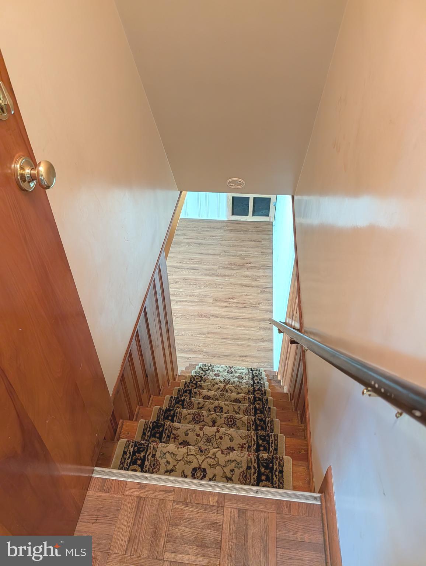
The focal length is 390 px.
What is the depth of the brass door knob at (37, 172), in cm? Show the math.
Edges: (14, 173), (56, 173)
Actual span ≈ 8.3 cm
Span in the image = 56 - 14 = 42 px
Depth = focal length * actual span / span in the image = 390 * 8.3 / 42 = 77.1 cm
